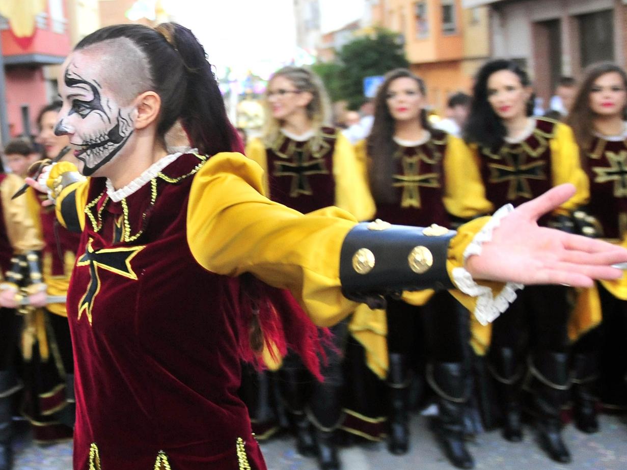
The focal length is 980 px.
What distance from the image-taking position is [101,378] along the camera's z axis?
8.10 feet

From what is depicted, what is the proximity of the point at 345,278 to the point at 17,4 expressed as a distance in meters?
15.3

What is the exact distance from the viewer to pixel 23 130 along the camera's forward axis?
29153mm

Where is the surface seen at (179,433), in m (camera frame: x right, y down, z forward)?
(-0.33, 0.49, 2.43)

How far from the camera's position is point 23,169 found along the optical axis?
667 centimetres

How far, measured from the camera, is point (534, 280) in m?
1.82

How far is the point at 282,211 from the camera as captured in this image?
2.18m

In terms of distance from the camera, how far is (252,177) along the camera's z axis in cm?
235

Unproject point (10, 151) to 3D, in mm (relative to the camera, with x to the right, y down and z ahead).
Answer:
(-2098, -576, 6724)

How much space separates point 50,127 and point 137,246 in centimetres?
373

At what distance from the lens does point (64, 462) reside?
5669 millimetres

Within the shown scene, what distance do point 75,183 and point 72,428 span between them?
2836mm

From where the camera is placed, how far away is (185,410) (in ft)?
7.93

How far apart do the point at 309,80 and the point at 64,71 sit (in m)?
3.37

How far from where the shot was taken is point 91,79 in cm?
243

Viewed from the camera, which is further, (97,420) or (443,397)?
(443,397)

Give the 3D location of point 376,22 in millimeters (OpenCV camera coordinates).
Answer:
(3269, -11155, 51759)

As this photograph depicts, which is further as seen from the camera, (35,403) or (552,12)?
(552,12)

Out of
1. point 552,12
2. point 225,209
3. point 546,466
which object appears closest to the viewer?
point 225,209

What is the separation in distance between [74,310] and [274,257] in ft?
2.40

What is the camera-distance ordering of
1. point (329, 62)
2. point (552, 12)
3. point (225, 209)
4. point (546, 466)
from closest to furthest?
point (225, 209) → point (546, 466) → point (552, 12) → point (329, 62)

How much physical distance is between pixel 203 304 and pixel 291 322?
32 cm
